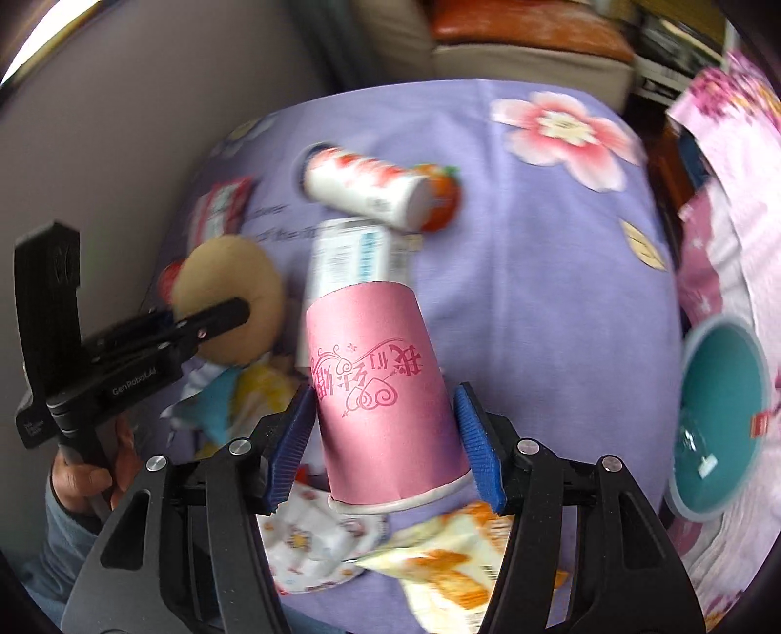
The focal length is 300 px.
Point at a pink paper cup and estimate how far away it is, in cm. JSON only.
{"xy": [391, 443], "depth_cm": 9.3}
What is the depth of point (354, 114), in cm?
30.9
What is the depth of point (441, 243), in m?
0.227
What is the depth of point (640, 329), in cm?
16.2
